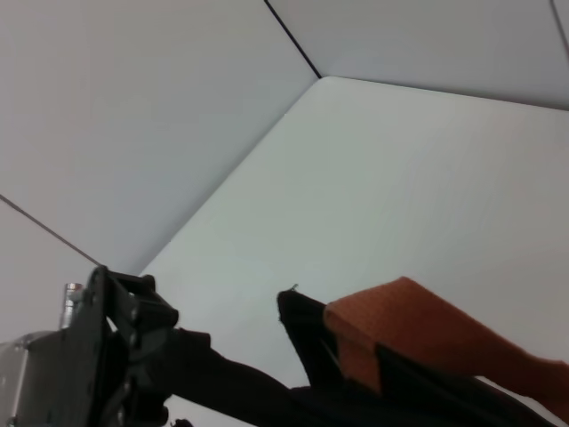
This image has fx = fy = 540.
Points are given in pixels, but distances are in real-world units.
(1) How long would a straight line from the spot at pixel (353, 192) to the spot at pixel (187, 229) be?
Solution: 26.3cm
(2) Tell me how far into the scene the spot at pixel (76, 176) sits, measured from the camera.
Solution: 69.6cm
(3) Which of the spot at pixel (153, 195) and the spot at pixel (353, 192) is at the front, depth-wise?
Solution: the spot at pixel (353, 192)
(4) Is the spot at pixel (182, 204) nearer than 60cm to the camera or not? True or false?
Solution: false
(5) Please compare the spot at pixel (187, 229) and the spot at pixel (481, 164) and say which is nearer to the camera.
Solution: the spot at pixel (481, 164)
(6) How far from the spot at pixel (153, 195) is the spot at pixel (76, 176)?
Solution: 10.5cm
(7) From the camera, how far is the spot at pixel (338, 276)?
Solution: 50.8cm
